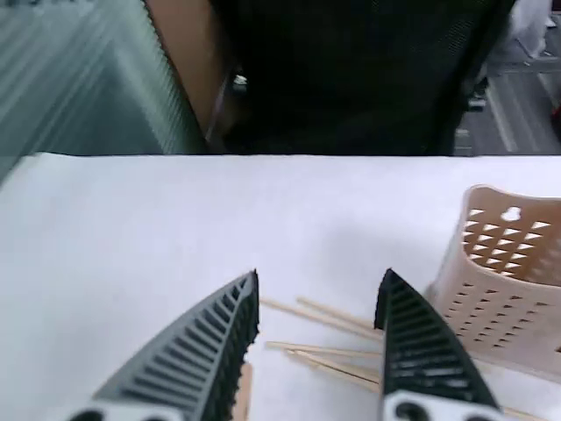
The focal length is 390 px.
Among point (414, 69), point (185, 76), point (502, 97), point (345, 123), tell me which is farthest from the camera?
point (502, 97)

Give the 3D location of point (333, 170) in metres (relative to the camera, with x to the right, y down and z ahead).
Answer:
(0.072, -0.053, 0.536)

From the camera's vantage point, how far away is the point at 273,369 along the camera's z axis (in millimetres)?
386

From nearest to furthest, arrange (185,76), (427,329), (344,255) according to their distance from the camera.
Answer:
(427,329), (344,255), (185,76)

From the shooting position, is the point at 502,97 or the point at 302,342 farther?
the point at 502,97

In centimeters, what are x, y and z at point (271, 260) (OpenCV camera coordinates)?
(-1.1, 5.9, 46.1)

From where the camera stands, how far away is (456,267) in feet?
0.909

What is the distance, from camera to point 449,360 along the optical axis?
0.089m

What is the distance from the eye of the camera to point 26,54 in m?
0.664

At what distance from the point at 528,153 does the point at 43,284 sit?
1556mm

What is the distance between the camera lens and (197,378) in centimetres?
8.6

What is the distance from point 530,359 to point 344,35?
18.93 inches

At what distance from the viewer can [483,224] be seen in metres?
0.324

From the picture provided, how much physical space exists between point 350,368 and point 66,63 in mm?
730

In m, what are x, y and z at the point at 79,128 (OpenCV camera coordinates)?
(-0.392, -0.158, 0.774)

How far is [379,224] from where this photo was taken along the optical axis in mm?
475

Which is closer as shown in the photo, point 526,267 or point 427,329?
point 427,329

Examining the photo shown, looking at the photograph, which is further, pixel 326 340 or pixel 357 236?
pixel 357 236

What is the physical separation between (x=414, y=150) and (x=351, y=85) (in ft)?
0.792

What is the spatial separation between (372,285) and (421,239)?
0.082m

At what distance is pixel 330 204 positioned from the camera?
0.501 meters

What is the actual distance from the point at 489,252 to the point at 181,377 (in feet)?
1.085

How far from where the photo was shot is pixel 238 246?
1.568ft
